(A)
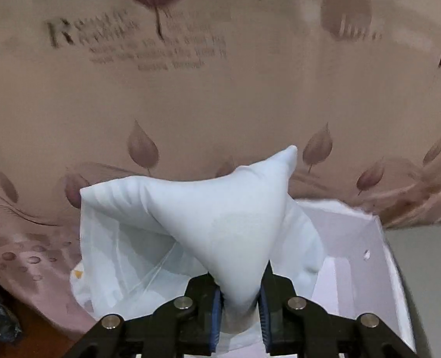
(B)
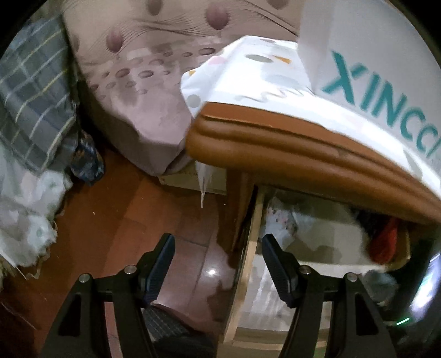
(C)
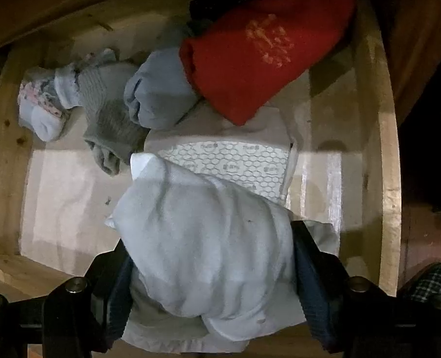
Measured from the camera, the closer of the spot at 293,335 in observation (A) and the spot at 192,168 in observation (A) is the spot at 293,335 in observation (A).
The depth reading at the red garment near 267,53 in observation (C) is 16.4 cm.
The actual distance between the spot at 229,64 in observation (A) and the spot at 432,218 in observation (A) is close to 68.2 cm.
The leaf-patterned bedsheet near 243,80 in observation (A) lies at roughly 29.8 cm from the camera.
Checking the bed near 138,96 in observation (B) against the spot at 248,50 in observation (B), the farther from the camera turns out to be the bed near 138,96 in observation (B).
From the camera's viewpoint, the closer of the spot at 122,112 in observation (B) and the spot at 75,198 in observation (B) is the spot at 122,112 in observation (B).
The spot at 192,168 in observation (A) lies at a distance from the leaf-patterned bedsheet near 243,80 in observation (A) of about 17.6 cm.
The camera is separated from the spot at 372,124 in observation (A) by 34.3 cm.
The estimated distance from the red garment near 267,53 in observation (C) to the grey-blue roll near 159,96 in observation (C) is 7.9 cm.
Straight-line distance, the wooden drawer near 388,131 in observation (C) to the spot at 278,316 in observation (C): 10.1 cm.
